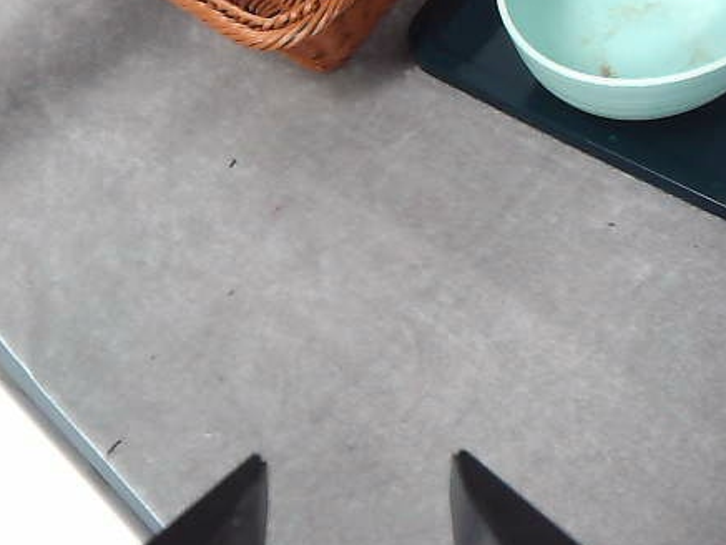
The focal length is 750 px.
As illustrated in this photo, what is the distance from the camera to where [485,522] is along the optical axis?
9.5cm

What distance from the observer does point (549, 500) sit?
287 millimetres

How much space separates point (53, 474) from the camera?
356 millimetres

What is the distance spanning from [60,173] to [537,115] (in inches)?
10.79

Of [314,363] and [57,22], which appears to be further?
[57,22]

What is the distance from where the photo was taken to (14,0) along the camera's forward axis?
20.74 inches

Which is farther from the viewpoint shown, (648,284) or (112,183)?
(112,183)

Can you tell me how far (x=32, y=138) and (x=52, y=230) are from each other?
7.4cm

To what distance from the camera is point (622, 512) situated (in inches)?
10.92

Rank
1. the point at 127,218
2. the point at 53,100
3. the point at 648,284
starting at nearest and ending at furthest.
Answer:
the point at 648,284
the point at 127,218
the point at 53,100

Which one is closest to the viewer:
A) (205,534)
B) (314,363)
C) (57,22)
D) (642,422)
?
(205,534)

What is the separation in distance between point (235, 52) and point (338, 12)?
11.2 centimetres

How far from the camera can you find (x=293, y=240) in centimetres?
37.3

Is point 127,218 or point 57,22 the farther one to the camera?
point 57,22

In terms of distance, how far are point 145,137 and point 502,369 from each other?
0.250 meters

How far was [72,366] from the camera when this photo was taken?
0.381m

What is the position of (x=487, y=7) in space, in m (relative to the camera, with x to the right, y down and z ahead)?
(0.065, -0.138, 0.397)

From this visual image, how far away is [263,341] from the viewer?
0.353m

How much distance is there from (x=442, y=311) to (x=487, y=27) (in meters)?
0.157

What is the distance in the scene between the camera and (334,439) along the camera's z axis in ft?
1.057

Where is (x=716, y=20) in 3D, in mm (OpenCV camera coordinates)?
(158, -112, 342)

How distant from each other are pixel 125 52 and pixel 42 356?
199 millimetres

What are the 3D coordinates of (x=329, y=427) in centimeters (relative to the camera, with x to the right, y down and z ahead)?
(-1.5, 6.8, 32.5)
